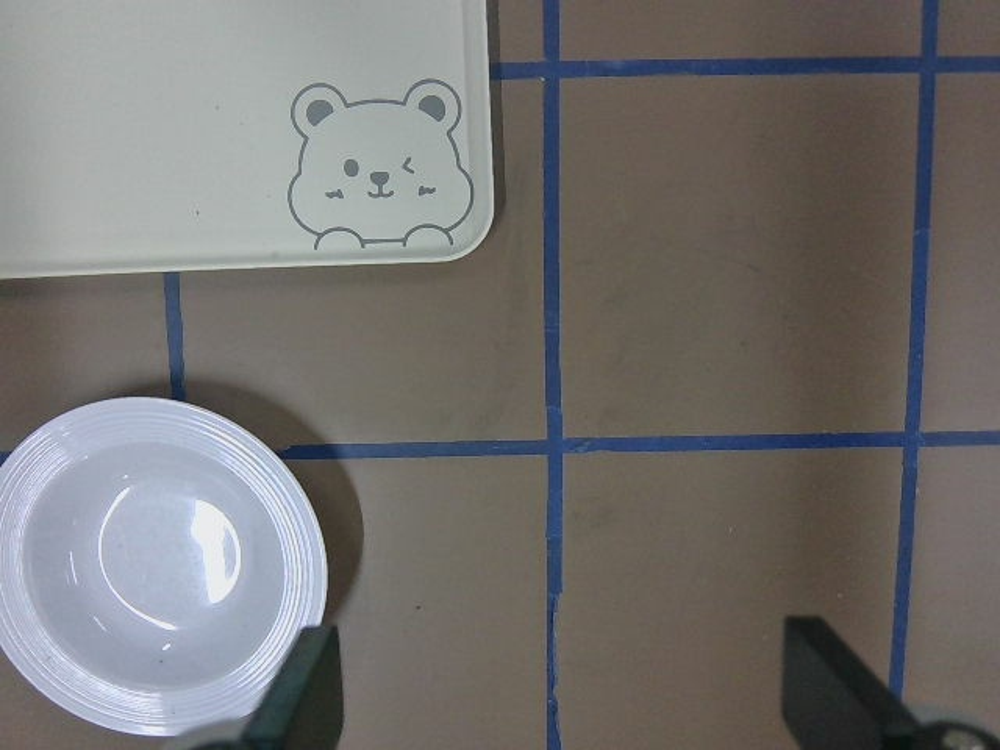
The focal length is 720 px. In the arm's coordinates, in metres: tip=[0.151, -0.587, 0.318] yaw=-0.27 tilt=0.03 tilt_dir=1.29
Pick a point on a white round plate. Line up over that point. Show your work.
White round plate: pixel (164, 555)
Spot straight below the gripper: (523, 432)
Gap right in the image ~ -0.239 m
Gap up in the image ~ -0.079 m
Image right, in the arm's axes = (cos(yaw), sin(yaw)) = (cos(-0.27), sin(-0.27)) = (0.964, -0.267)
Image up, in the arm's axes = (-sin(yaw), cos(yaw)) = (0.267, 0.964)
Move = gap right * image right + gap up * image up = -0.239 * (0.964, -0.267) + (-0.079) * (0.267, 0.964) = (-0.251, -0.012) m
New position = tip + move = (0.151, -0.587) + (-0.251, -0.012) = (-0.100, -0.599) m
Distance to move = sqrt((-0.251)**2 + (-0.012)**2) = 0.251 m
Already lined up (within 0.02 m)? 0.251 >= 0.02, so no
